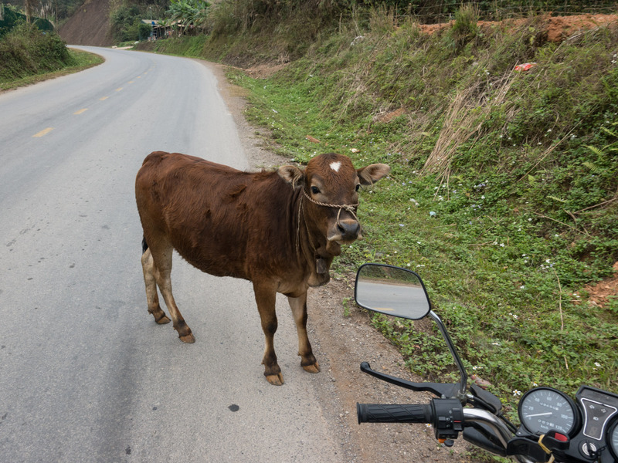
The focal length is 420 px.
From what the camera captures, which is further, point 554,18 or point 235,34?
point 235,34

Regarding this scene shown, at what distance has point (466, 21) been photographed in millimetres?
9789

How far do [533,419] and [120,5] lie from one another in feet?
242

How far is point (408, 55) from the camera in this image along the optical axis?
11219mm

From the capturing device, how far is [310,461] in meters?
2.71

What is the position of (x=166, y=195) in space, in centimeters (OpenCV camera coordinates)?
(-122, -31, 364)

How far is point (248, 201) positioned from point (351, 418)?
70.8 inches

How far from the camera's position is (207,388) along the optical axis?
3.29m

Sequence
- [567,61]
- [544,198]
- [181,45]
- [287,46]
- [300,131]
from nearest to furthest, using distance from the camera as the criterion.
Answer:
[544,198] → [567,61] → [300,131] → [287,46] → [181,45]

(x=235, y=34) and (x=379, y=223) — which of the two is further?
(x=235, y=34)

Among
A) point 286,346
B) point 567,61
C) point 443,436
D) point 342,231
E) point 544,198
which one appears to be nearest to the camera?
point 443,436

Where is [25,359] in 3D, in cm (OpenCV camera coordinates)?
(-227, 103, 340)

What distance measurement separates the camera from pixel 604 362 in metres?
3.45

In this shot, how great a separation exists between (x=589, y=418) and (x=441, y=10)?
14.8 metres

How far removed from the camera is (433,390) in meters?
1.76

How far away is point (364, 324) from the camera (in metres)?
4.18

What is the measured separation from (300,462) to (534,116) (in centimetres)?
620

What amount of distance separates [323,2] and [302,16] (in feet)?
10.6

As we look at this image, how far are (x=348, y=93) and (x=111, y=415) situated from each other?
10.9 metres

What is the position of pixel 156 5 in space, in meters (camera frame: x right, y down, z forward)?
(-22.07, -32.80, 61.38)

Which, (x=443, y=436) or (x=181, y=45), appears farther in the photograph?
(x=181, y=45)

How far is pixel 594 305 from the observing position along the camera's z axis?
4.09 metres

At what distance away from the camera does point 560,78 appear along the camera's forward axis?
671 centimetres
